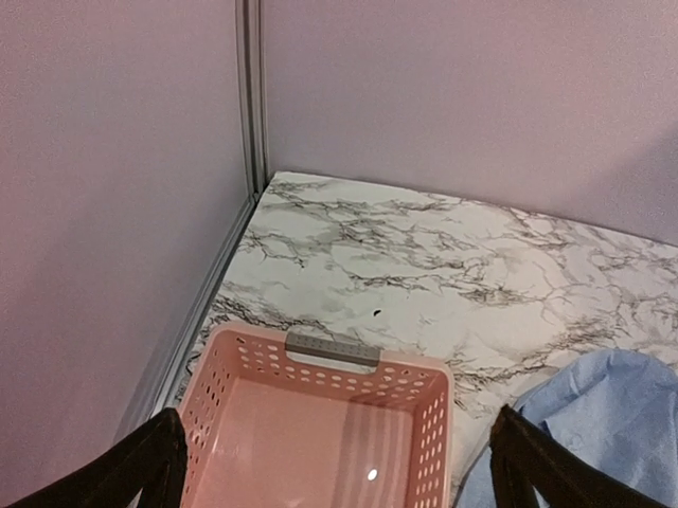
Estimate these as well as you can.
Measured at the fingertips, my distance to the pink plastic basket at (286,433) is 25.7 cm.
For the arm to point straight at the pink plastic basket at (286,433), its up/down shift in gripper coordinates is 20.4 cm down.
